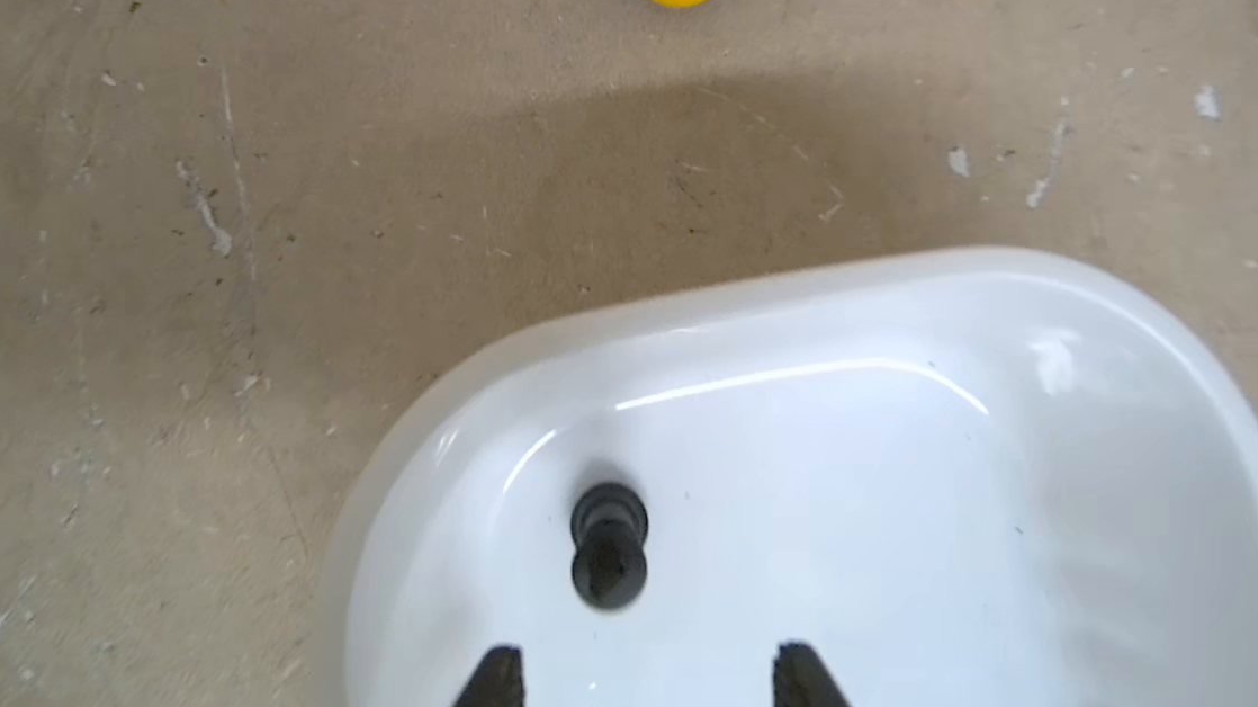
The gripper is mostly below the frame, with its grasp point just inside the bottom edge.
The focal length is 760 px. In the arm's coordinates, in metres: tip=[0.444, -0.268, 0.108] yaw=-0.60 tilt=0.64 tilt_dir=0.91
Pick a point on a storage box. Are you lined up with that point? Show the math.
Storage box: at (927, 275)
Where the gripper would land if lowered vertically: (645, 598)
Gap right in the image ≈ 0.047 m
Gap up in the image ≈ 0.053 m
Image right, in the arm's axes = (cos(yaw), sin(yaw)) = (cos(-0.60), sin(-0.60)) = (0.825, -0.565)
Image up, in the arm's axes = (-sin(yaw), cos(yaw)) = (0.565, 0.825)
Move = gap right * image right + gap up * image up = 0.047 * (0.825, -0.565) + 0.053 * (0.565, 0.825) = (0.069, 0.017) m
New position = tip + move = (0.444, -0.268) + (0.069, 0.017) = (0.513, -0.251) m
Length of the move = sqrt(0.069^2 + 0.017^2) = 0.071 m
Lined up (within 0.02 m)? 0.071 >= 0.02, so no
